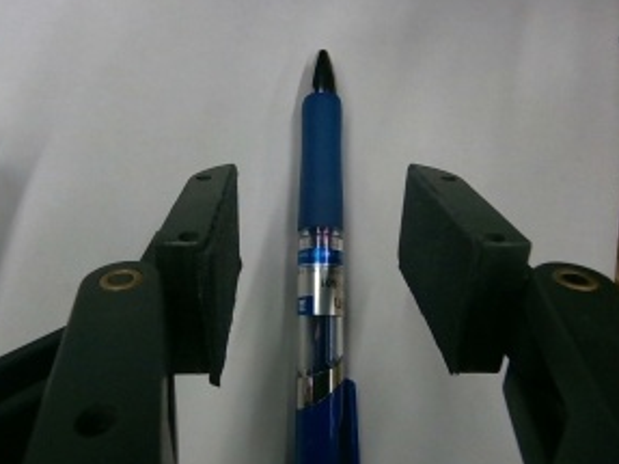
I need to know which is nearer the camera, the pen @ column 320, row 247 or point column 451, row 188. Point column 451, row 188.
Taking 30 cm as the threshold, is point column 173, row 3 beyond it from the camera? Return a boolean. False
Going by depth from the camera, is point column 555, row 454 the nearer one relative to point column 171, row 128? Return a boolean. True
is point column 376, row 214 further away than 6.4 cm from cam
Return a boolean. True
